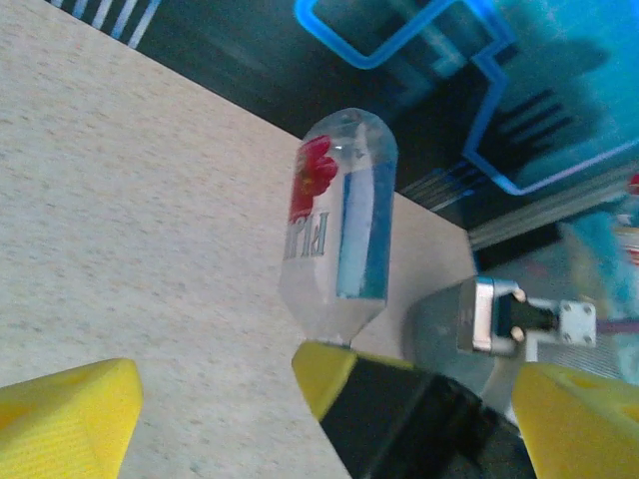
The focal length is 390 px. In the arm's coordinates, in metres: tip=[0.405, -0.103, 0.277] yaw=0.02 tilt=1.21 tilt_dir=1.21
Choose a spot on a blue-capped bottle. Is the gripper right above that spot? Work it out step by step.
Blue-capped bottle: pixel (333, 281)
Spot straight below the gripper: (47, 447)
Offset right in the image ≈ 0.064 m
Offset up in the image ≈ 0.072 m
Image right, in the arm's axes = (cos(yaw), sin(yaw)) = (cos(0.02), sin(0.02)) = (1.000, 0.020)
Image up, in the arm's axes = (-sin(yaw), cos(yaw)) = (-0.020, 1.000)
Move = offset right × image right + offset up × image up = 0.064 × (1.000, 0.020) + 0.072 × (-0.020, 1.000) = (0.063, 0.073) m
Target = tip + move = (0.405, -0.103) + (0.063, 0.073) = (0.468, -0.030) m
Distance to move = √(0.063² + 0.073²) = 0.096 m
Lined up (within 0.02 m)? 0.096 ≥ 0.02, so no
